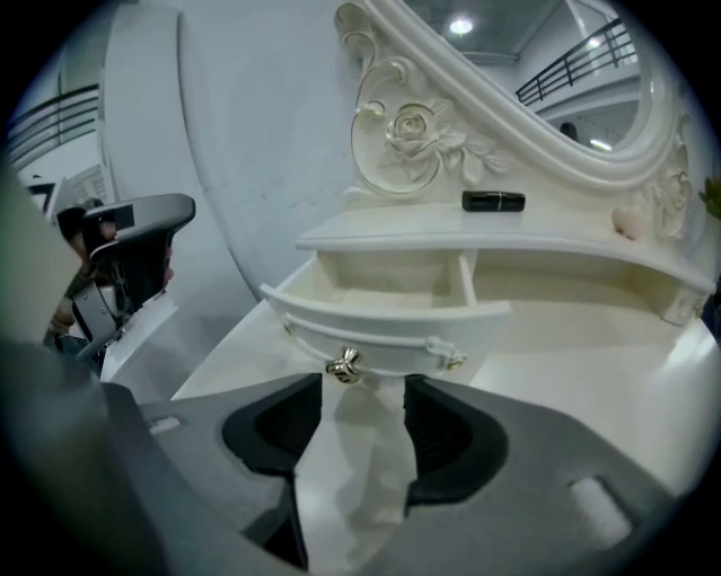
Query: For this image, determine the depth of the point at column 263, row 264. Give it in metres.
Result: Estimated at 0.479 m.
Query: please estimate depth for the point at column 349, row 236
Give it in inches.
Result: It's about 5.8 in away.
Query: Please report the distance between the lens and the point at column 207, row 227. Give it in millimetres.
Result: Looks like 412 mm.
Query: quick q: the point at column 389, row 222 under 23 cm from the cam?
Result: Yes.
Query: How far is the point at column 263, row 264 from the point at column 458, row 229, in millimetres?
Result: They're about 519 mm apart.
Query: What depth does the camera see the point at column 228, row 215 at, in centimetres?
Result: It's about 41.2 cm away.
